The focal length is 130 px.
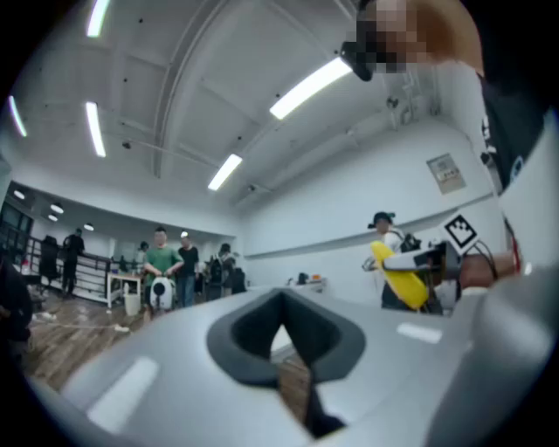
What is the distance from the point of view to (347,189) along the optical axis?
85.80 inches

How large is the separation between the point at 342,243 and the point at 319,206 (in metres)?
0.839

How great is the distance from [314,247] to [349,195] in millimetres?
1161

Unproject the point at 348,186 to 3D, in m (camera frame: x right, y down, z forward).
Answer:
(1.221, -0.659, 2.157)

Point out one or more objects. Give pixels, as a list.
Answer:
- corn cob (404,278)

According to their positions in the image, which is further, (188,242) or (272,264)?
(272,264)

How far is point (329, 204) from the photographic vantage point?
2371 millimetres

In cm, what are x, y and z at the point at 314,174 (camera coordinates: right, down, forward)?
(74.8, -107.2, 272.6)

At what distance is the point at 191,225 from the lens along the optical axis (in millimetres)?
3287

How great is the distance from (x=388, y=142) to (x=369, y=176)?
2.479 feet

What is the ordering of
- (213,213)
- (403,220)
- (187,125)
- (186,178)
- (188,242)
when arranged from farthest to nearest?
(213,213), (186,178), (188,242), (187,125), (403,220)

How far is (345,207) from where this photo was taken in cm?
215.3

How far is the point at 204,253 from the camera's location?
21.227 feet

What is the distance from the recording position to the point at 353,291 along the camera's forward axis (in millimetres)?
1848

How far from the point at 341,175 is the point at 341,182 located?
5.87 inches

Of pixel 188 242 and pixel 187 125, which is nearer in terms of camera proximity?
pixel 187 125

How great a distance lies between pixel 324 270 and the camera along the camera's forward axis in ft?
7.462

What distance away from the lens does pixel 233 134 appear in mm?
2197
